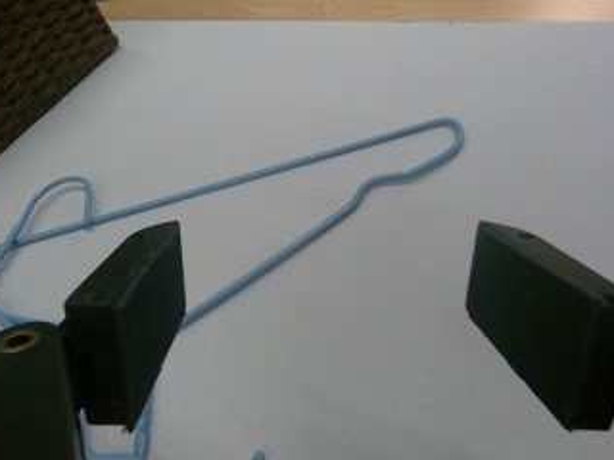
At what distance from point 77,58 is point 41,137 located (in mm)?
95

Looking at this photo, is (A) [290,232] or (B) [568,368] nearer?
(B) [568,368]

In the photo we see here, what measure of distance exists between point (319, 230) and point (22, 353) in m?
0.18

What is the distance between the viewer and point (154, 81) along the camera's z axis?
37.7 centimetres

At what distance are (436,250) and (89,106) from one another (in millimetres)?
336

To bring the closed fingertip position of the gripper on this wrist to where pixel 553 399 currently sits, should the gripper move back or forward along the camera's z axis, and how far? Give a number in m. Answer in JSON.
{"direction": "back", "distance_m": 0.035}

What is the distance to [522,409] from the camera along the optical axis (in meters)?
0.16

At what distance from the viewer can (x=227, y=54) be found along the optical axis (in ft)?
1.25

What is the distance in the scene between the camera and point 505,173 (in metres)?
0.23

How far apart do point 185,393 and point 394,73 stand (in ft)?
0.84

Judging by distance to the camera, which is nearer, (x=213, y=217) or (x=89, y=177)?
(x=213, y=217)

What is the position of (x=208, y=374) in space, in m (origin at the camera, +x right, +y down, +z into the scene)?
(-0.046, 0.068, 0.193)

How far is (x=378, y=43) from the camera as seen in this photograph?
0.34 meters

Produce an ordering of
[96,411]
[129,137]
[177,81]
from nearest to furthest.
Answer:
1. [96,411]
2. [129,137]
3. [177,81]

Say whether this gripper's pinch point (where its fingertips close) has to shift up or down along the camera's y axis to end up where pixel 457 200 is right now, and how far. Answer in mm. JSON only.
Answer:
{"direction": "up", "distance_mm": 22}

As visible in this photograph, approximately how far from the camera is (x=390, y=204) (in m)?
0.23

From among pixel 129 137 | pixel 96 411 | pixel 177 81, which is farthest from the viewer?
pixel 177 81

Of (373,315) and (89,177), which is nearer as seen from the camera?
(373,315)

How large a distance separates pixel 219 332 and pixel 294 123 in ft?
0.52

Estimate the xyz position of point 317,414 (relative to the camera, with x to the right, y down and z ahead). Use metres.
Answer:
(0.004, 0.077, 0.173)

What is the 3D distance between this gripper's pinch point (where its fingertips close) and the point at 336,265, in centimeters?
10.5

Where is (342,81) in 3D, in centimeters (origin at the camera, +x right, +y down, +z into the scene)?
(2.6, -11.2, 31.5)

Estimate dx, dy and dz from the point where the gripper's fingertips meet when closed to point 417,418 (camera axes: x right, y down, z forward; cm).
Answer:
(4.0, 6.8, 5.2)

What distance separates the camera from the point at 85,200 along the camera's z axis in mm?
290

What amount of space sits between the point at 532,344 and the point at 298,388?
11.8 centimetres

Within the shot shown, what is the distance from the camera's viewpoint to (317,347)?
191mm

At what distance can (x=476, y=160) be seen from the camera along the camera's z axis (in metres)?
0.24
